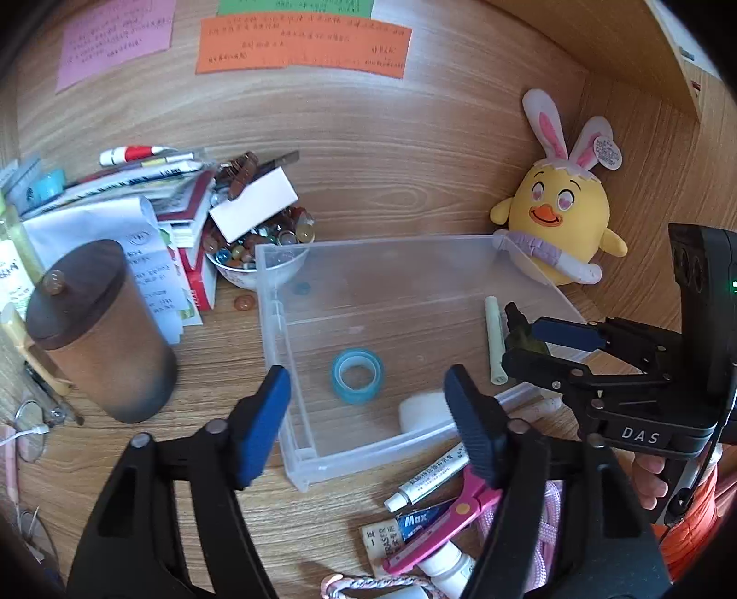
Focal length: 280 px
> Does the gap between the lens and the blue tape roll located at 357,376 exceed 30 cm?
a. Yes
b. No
b. No
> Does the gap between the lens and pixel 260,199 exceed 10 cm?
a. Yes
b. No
a. Yes
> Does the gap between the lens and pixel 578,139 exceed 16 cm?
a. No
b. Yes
b. Yes
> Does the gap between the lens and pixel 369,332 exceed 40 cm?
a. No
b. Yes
a. No
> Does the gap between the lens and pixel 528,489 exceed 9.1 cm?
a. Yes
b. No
b. No
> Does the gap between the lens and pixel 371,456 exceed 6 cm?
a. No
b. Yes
b. Yes
